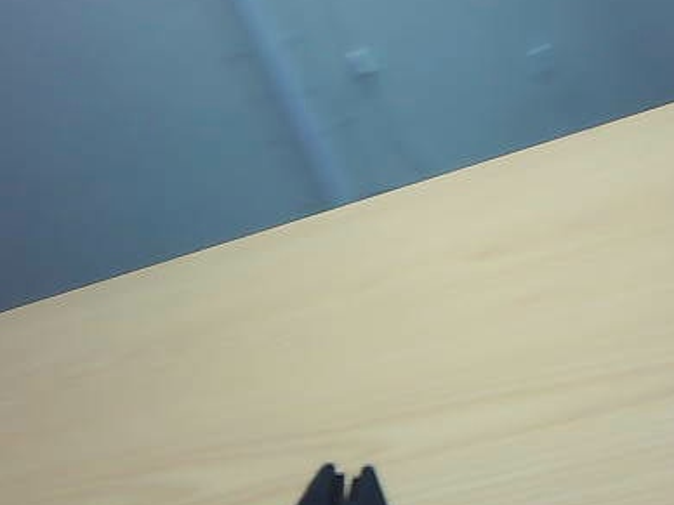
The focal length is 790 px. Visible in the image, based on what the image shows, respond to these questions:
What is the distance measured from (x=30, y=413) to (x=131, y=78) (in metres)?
1.605

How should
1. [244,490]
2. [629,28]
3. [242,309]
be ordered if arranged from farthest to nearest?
[629,28]
[242,309]
[244,490]

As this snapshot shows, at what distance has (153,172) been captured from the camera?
2.244 m

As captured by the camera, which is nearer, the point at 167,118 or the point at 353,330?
the point at 353,330

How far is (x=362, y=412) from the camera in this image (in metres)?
0.462

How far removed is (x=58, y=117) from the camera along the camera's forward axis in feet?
7.203

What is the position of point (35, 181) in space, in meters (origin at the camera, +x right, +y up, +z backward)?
(-0.828, 0.201, -2.295)

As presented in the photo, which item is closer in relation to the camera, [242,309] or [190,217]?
[242,309]

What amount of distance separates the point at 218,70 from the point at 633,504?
6.187 ft

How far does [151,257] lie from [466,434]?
81.21 inches

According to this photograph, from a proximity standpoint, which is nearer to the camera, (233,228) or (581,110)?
(581,110)

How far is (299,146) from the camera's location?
214.2 cm

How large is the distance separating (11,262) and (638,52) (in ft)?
6.058

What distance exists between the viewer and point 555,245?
543 mm

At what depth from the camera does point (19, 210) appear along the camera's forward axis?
2.345m

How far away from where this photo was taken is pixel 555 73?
1.923 metres

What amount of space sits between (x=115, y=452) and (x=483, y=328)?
0.251 meters

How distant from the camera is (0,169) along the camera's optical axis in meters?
2.287

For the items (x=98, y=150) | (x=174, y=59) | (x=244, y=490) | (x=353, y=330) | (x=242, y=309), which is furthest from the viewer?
(x=98, y=150)

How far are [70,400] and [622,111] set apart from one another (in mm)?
1661

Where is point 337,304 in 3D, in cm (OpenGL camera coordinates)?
(0.1, -3.9, -59.8)

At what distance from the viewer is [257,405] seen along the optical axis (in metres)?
0.516

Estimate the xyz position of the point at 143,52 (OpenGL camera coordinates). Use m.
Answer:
(-0.496, 0.515, -2.072)
